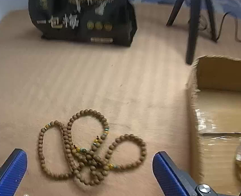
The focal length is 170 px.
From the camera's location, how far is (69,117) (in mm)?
251

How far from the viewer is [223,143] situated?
20.5 centimetres

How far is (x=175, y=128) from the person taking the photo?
0.756ft

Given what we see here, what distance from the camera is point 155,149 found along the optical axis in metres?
0.216

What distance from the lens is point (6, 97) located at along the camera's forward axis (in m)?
0.283

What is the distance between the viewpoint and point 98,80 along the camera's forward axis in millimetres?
291

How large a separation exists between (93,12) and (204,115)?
0.262 metres

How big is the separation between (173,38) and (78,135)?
277 mm

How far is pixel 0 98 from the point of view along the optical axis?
0.282 metres

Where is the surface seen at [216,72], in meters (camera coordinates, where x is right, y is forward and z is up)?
(0.147, 0.232, 0.038)

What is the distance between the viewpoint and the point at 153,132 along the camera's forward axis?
23.0cm

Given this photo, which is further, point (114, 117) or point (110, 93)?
point (110, 93)

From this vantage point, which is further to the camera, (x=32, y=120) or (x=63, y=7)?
(x=63, y=7)

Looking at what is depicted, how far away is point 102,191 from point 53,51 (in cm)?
30.0

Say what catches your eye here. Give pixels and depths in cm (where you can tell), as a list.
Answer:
- black snack bag (84, 10): 30.5 cm
- cardboard box (194, 103): 17.9 cm
- tangled brown bead necklace (87, 174)

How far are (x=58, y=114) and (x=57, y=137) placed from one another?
0.128ft

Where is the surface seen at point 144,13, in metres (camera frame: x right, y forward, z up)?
(0.070, 0.421, 0.222)

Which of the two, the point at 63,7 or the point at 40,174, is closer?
the point at 40,174
